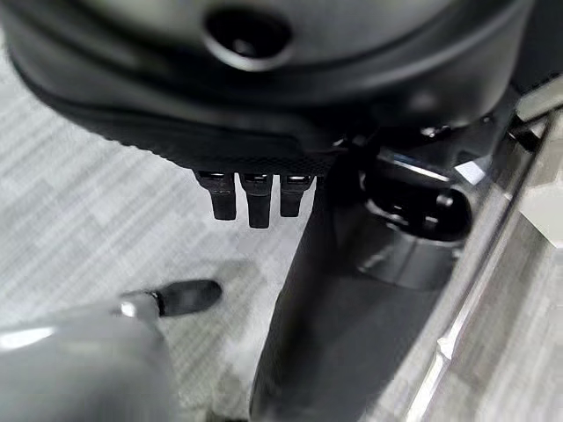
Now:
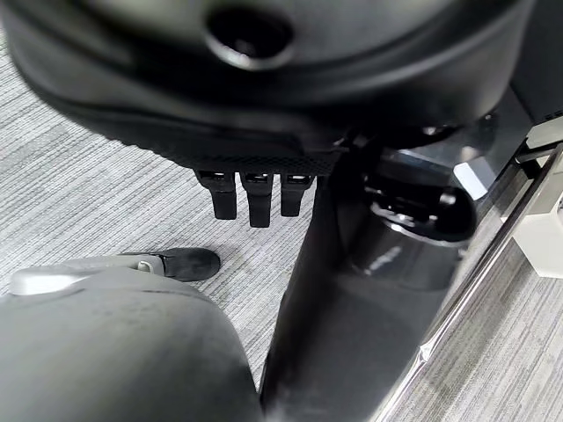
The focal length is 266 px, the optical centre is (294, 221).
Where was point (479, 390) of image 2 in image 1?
[513, 377]
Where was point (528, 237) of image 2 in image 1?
[537, 210]
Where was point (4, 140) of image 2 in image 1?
out of view
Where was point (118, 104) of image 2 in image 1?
on the gripper
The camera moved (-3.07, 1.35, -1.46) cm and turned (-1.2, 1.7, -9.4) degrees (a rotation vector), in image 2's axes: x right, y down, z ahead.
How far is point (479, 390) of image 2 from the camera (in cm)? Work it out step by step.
Same point in image 1: (513, 377)
Lens distortion: small
Without the rotation = (513, 377) rotated by (1.2, -1.7, 9.4) degrees = (471, 398)
Parallax in x = 471 - 479 = -8 px, too small to triangulate
Depth by eye ≈ 75.4 cm
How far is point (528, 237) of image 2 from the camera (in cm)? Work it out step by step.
Same point in image 1: (537, 210)
Lens distortion: small
Without the rotation = (537, 210) rotated by (1.2, -1.7, 9.4) degrees = (522, 243)
Parallax in x = 522 - 528 = -6 px, too small to triangulate
Depth by eye ≈ 76.3 cm
